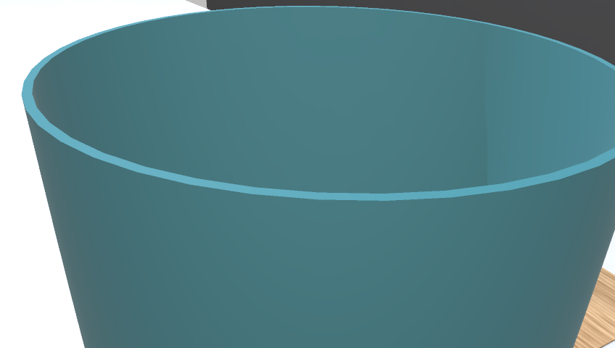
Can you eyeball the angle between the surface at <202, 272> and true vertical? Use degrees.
0 degrees

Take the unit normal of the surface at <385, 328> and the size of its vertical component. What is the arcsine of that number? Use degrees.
0 degrees

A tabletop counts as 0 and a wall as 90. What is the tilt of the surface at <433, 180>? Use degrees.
89 degrees

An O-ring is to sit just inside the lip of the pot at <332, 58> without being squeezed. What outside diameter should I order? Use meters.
0.242m

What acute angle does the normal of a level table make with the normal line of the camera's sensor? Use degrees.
62 degrees

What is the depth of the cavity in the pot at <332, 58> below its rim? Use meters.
0.194m

